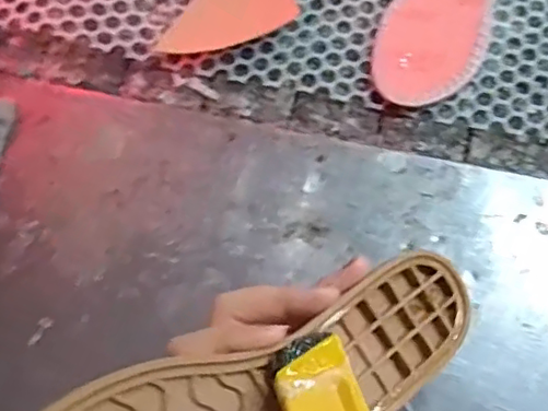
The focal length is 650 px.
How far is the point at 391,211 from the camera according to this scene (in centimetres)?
42.2

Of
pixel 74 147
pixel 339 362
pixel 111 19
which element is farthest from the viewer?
pixel 111 19

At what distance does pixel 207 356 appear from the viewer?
0.259 metres

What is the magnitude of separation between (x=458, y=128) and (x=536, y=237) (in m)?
0.108

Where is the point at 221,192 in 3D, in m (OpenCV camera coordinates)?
(-0.033, -0.008, 0.437)

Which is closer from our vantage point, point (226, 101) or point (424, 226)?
point (424, 226)

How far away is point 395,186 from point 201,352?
21.2 cm

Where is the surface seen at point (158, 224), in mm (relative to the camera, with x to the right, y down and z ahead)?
(-73, 13, 435)

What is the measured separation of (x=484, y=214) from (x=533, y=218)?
1.26 inches

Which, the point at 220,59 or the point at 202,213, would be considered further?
the point at 220,59

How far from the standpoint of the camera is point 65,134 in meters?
0.470

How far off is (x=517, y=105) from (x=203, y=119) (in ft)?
0.743

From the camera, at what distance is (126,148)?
46.0cm

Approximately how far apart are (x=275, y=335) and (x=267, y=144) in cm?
20.0

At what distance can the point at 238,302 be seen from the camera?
11.36 inches

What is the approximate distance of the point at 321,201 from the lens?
1.410 feet

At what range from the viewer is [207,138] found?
455 millimetres

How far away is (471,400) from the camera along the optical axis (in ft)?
1.194

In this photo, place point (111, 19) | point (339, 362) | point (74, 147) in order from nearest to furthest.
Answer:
point (339, 362)
point (74, 147)
point (111, 19)

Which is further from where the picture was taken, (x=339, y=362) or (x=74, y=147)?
(x=74, y=147)

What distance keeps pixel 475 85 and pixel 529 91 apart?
41mm

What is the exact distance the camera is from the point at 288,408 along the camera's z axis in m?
0.246

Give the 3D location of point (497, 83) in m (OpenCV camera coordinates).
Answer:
(0.166, -0.092, 0.470)
